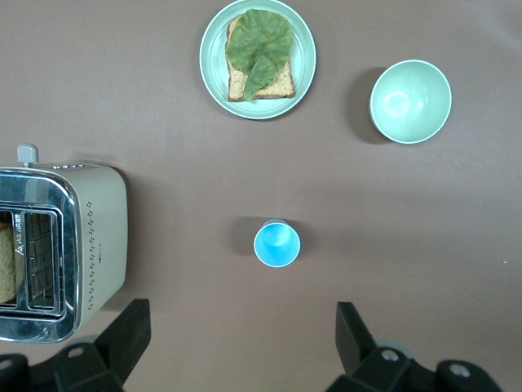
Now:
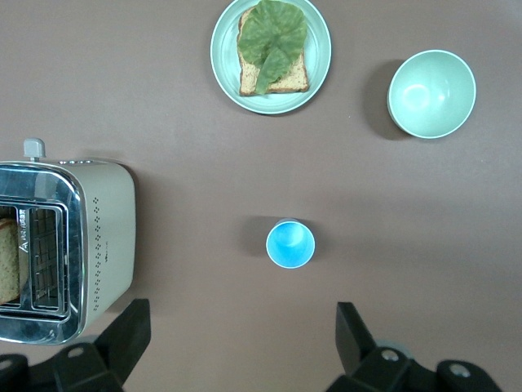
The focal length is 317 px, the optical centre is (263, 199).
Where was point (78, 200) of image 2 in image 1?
[72, 204]
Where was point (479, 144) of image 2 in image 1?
[455, 148]
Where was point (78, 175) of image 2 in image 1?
[72, 180]
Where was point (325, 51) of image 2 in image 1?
[310, 59]
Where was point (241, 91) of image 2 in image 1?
[230, 96]
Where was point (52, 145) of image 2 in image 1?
[45, 149]
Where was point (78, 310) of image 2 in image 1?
[74, 310]
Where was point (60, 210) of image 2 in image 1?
[55, 214]
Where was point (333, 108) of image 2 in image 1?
[318, 113]
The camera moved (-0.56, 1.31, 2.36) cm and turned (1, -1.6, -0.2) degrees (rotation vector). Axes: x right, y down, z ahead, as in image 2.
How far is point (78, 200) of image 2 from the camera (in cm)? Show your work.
In image 1: (72, 204)
Lens distortion: small
Without the rotation = (72, 204) rotated by (-1, 1.6, 0.2) degrees = (84, 209)
Disparity in y = 209 − 200 = 9 px, too small to triangulate
Depth ≈ 40.5 cm
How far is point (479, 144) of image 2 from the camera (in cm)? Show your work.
In image 1: (455, 148)
Lens distortion: small
Without the rotation = (455, 148) rotated by (-1, 1.6, 0.2) degrees = (467, 154)
Disparity in x = 467 − 479 = -12 px
Pixels from centre = 467 − 263 = 204 px
Depth = (focal length × move right − pixels from centre × move ahead) / disparity = (317 × (-0.56) − 204 × 2.36) / (-12) = (-177.52 − 481.44) / (-12) = -658.96 / (-12) = 54.9 cm
